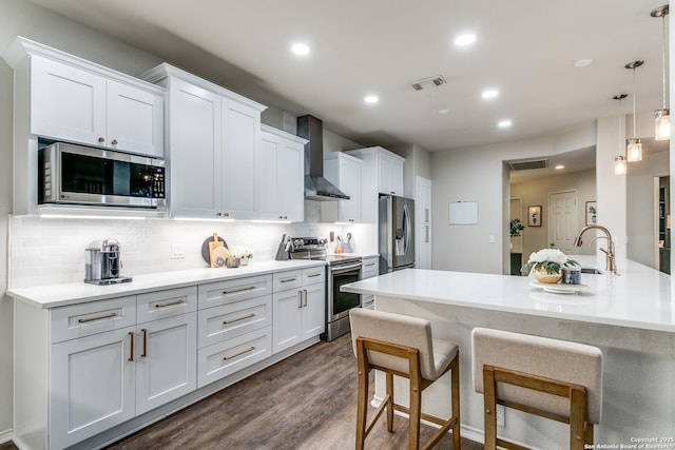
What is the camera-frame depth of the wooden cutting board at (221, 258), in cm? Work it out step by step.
Edge pixels: (220, 246), (220, 267)
Actual size across the line of sight: about 20.5 cm
Size in pixels = 267 - 246 = 21 px
Focal length: about 340 px
Distance = focal length * actual size / size in pixels = 340 * 20.5 / 21 = 331.9 cm
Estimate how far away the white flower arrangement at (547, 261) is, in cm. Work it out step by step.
Edge pixels: (522, 267), (578, 265)
Actual size across the line of sight: about 32.9 cm
Size in pixels = sqrt((578 - 522)^2 + (267 - 265)^2) = 56 px
Distance = focal length * actual size / size in pixels = 340 * 32.9 / 56 = 199.8 cm
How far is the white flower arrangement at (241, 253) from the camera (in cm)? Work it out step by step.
Edge pixels: (230, 252), (253, 252)
Actual size across the line of sight: about 23.1 cm
Size in pixels = 253 - 230 = 23 px
Distance = focal length * actual size / size in pixels = 340 * 23.1 / 23 = 341.5 cm
